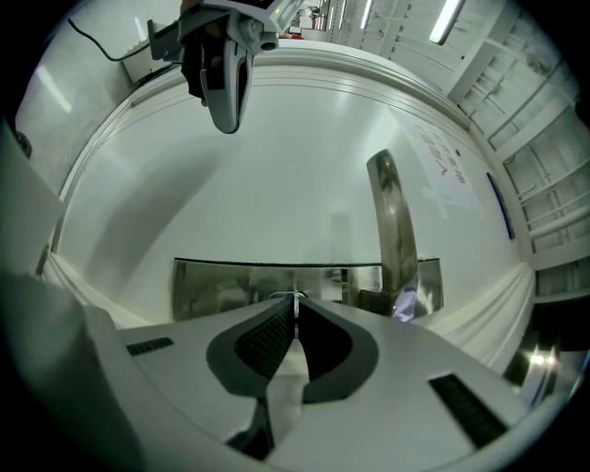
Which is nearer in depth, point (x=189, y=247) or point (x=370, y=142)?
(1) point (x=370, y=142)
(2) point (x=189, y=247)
2
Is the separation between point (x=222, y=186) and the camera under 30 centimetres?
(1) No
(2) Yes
2
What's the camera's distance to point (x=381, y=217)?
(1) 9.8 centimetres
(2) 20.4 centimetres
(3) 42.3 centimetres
1
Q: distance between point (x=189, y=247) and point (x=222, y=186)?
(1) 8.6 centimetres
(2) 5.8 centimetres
1
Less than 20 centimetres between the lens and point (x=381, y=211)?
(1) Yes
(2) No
1
